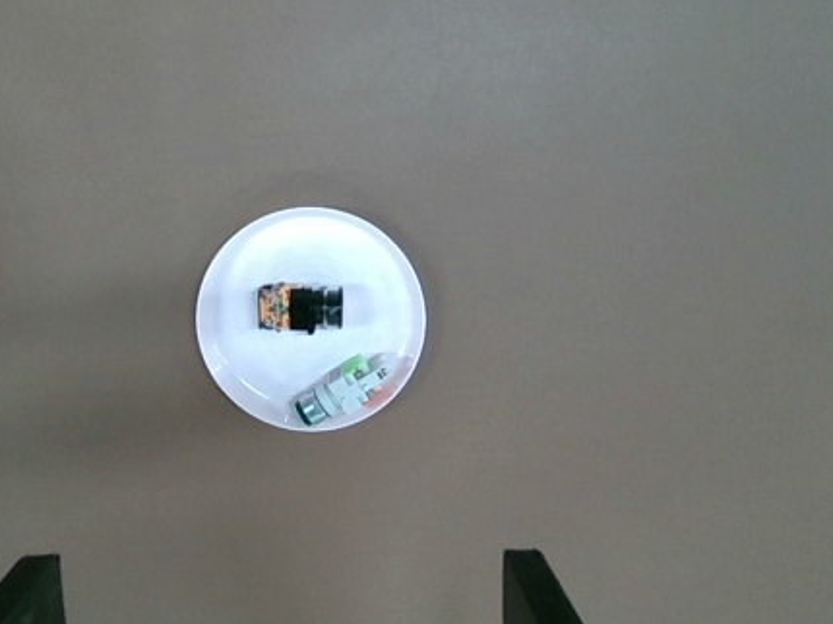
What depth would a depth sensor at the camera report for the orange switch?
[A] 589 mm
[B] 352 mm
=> [A] 589 mm
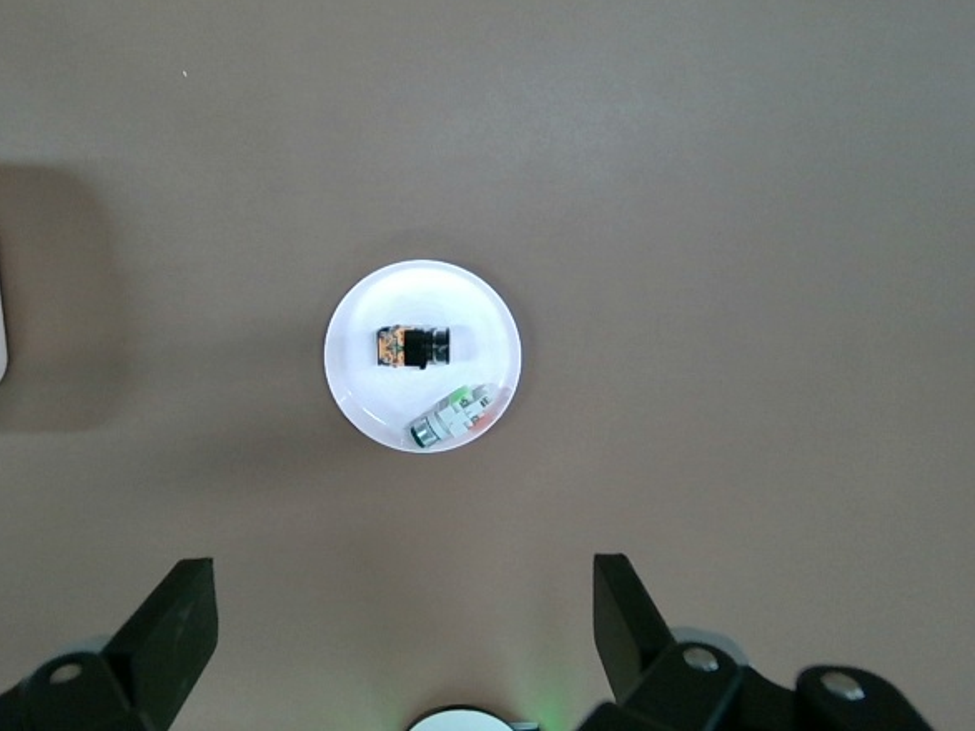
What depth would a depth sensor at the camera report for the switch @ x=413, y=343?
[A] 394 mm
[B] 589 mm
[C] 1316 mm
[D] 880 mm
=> [B] 589 mm
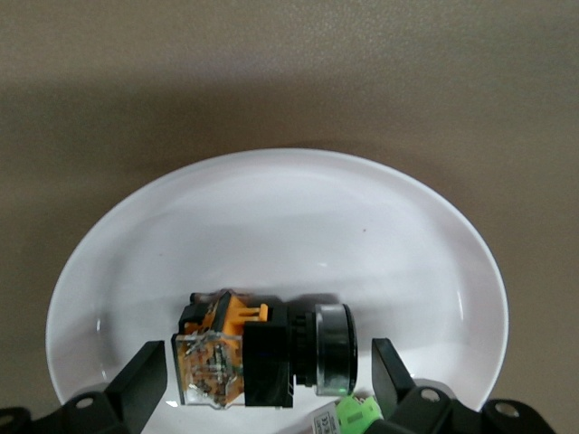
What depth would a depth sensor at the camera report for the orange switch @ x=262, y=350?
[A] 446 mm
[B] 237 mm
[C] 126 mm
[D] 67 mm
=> [C] 126 mm
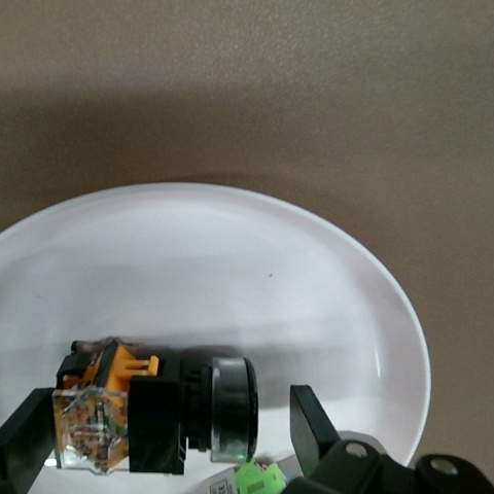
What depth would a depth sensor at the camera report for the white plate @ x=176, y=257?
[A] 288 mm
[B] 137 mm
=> [B] 137 mm
